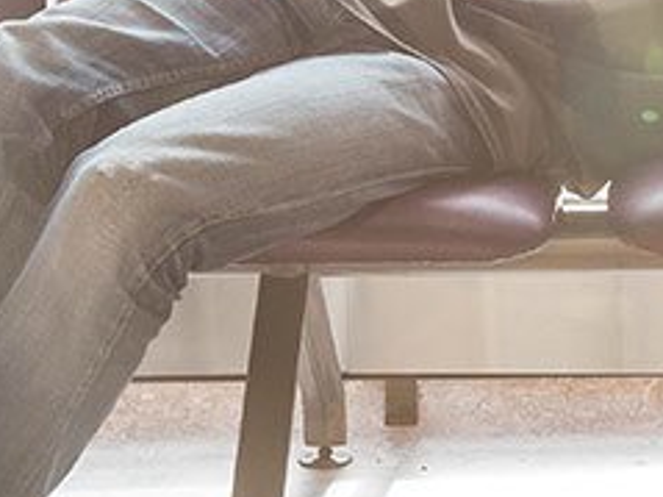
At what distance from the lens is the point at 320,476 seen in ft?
7.39

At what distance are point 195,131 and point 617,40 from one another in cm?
46

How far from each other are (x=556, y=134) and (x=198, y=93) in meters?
0.32

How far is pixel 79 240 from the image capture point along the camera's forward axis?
1.43m

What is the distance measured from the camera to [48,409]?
1.39m

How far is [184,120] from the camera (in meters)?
1.51

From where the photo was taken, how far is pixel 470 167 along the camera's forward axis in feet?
5.52

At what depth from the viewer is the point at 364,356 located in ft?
8.55

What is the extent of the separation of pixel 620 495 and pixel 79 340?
870 mm

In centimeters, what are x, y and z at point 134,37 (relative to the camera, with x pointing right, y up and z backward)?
(-15, 16, -165)

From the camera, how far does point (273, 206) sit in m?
1.50

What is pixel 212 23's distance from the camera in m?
1.71

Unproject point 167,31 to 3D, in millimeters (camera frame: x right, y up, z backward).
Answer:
(-126, 170, -1669)

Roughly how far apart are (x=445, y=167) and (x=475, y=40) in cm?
18

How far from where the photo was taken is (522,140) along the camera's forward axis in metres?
1.73

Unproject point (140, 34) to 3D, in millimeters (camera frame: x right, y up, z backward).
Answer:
(-146, 166, -1655)

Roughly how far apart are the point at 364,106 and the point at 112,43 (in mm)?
209
